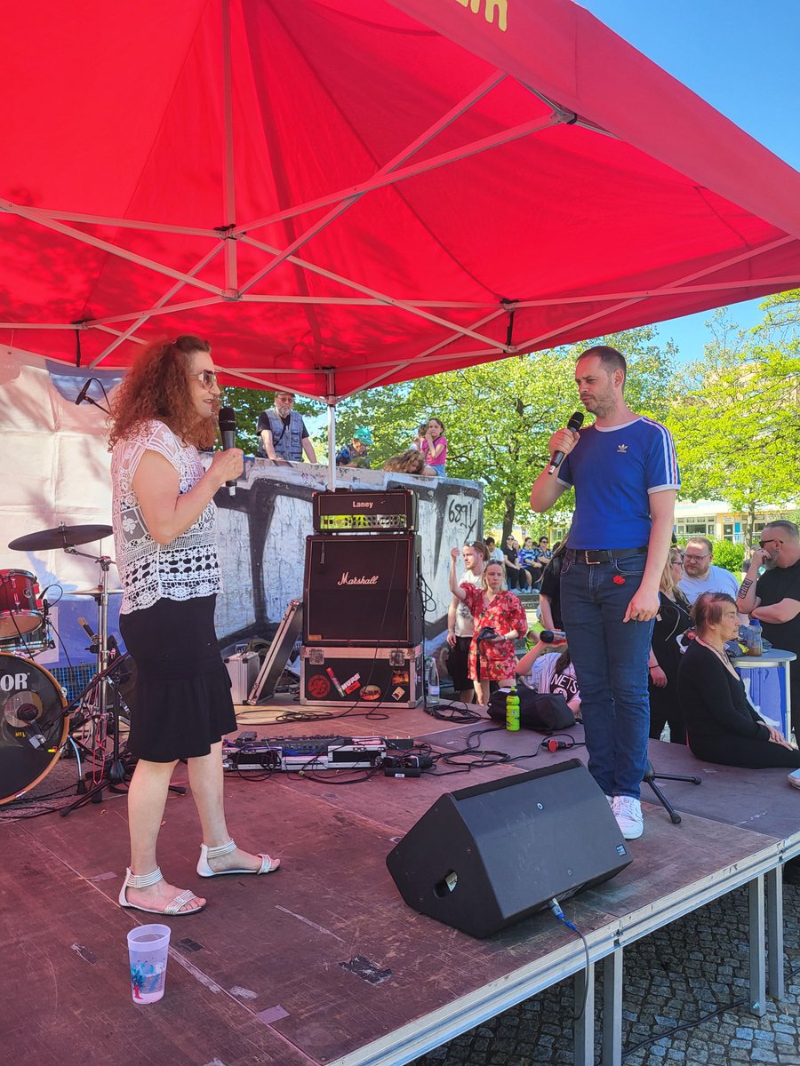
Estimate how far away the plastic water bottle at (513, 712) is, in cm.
491.4
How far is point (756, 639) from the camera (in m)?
4.465
